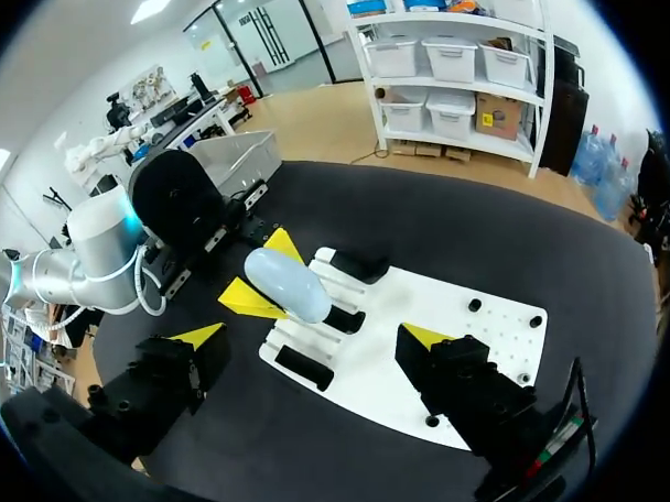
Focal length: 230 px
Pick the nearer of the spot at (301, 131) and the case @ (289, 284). the case @ (289, 284)
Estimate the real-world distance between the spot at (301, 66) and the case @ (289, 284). approx. 4.11 meters
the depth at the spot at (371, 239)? approx. 0.29 meters
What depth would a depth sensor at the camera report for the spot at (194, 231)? approx. 0.17 meters
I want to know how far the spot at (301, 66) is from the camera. approx. 2.88 meters
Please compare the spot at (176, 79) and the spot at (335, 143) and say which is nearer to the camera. the spot at (335, 143)
